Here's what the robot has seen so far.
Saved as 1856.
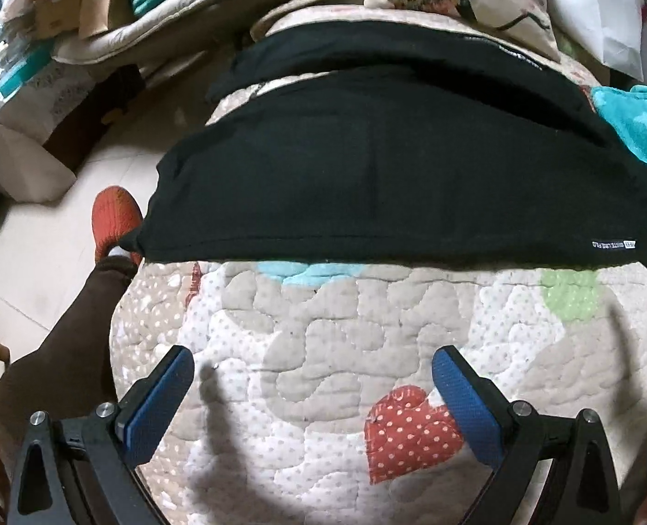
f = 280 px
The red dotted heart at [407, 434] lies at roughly 4 inches from the camera.
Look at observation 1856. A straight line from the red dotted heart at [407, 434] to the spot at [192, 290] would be 5 inches long.
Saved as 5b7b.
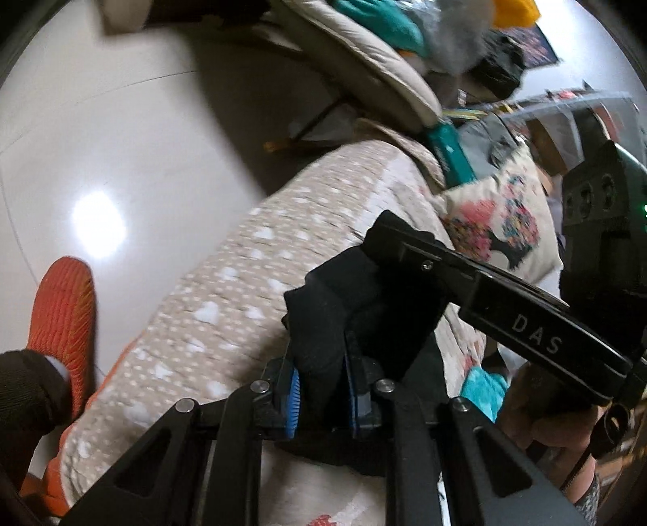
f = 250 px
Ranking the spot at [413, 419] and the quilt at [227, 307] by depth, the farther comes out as the quilt at [227, 307].
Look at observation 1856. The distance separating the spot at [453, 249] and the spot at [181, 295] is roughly 6 inches.
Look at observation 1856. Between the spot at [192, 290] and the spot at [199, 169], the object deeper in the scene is the spot at [199, 169].
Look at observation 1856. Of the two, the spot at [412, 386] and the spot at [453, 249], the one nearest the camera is the spot at [412, 386].
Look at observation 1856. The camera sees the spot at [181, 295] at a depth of 5 inches.
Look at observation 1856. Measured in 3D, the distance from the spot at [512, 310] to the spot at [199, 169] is 8 inches.
